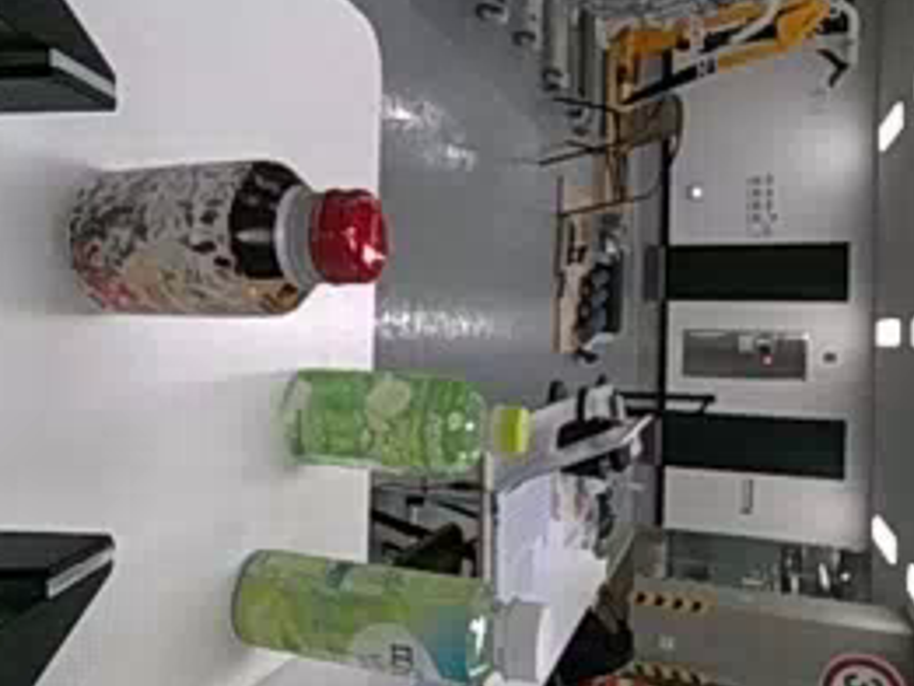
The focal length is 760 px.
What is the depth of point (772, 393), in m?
8.445
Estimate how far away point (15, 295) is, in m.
0.298
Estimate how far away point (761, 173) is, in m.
8.409
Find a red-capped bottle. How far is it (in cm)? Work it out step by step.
Location: (201, 239)
Opposite edges: (229, 166), (229, 313)
Apparent span = 313 - 166 = 147 px
Physical span ~ 5.8 cm
Distance from the camera = focal length * physical span / apparent span = 760 * 5.8 / 147 = 30.0 cm
